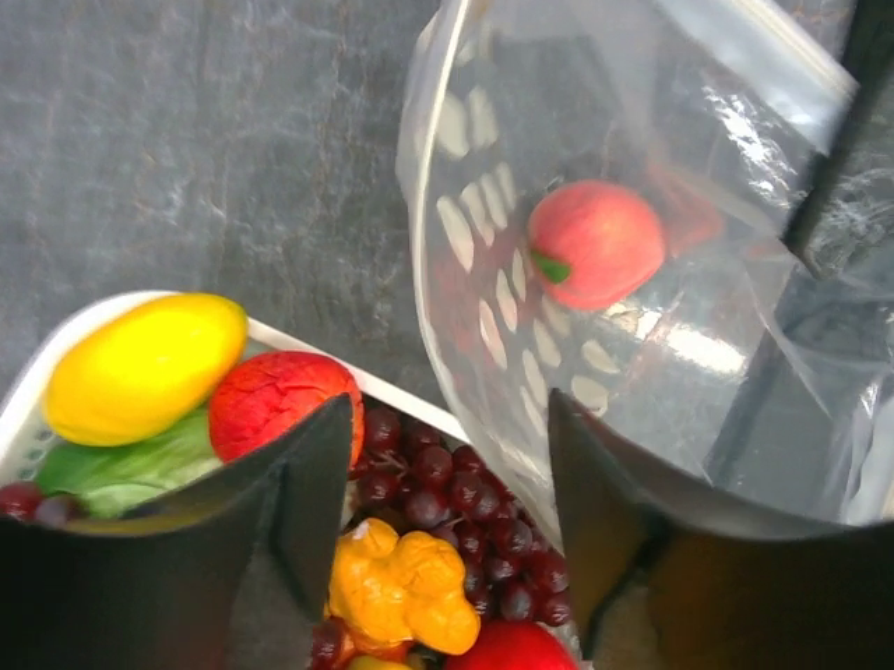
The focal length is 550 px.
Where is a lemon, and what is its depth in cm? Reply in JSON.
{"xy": [147, 369], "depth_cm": 23.4}
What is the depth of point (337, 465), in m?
0.126
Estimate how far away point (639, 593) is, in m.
0.073
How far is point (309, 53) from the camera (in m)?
0.360
